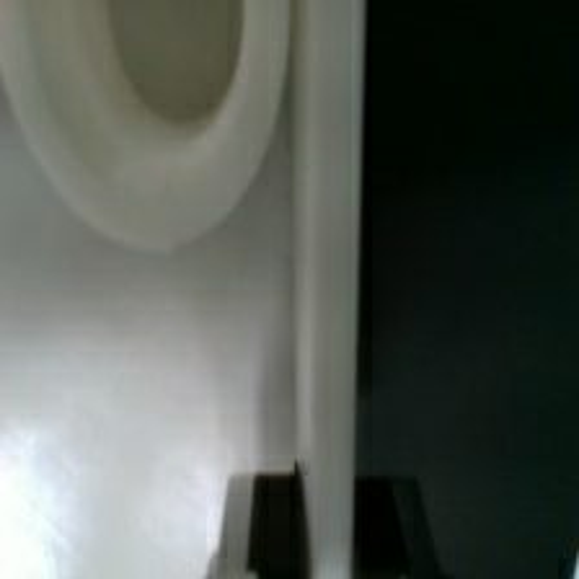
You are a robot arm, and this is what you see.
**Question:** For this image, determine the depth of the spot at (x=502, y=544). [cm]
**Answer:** 12.5 cm.

